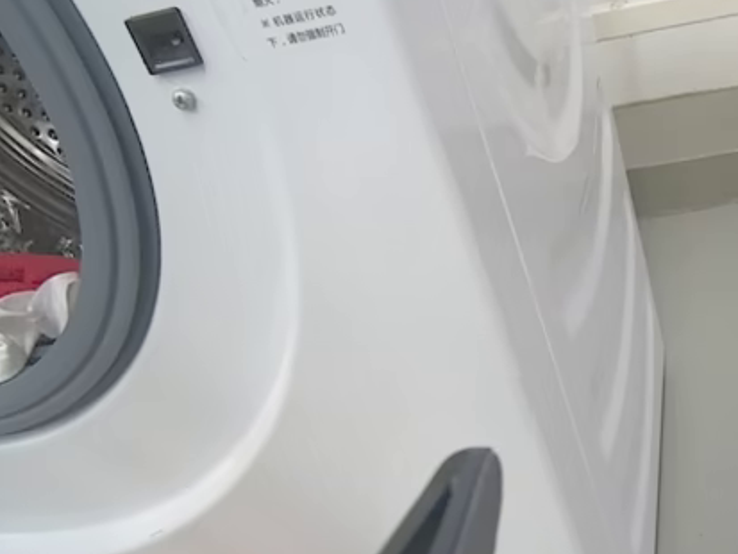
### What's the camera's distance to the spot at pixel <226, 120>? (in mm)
359 mm.

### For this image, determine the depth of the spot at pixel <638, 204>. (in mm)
987 mm.

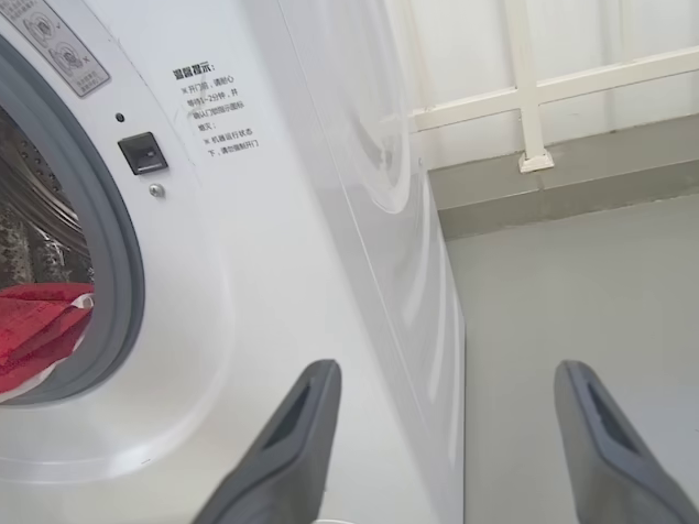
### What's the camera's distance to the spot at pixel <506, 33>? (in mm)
928 mm.

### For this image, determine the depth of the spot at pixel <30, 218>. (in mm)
639 mm.

